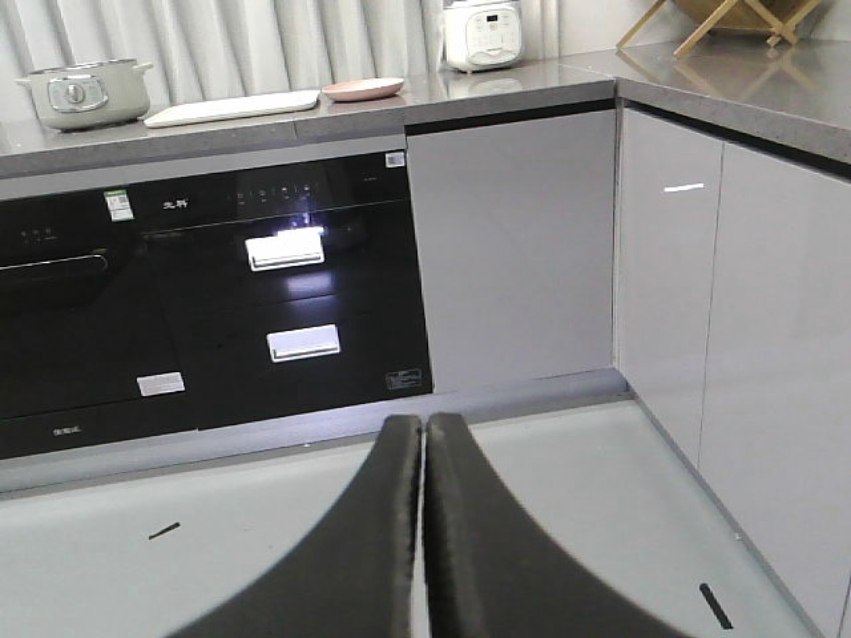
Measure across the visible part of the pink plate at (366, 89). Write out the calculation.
True span ≈ 17.7 cm
Endpoints: (325, 94), (402, 85)
Span in the image = √((402 − 325)² + (94 − 85)²) = 78 px
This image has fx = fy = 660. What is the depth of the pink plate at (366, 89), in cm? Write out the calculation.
Distance = focal length × true span / span in the image = 660 × 17.7 / 78 = 149.8 cm
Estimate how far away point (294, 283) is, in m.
1.52
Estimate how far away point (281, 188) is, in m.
1.43
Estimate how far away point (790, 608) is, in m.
1.12
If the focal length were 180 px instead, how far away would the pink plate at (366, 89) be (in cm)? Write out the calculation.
Distance = focal length × true span / span in the image = 180 × 17.7 / 78 = 40.8 cm
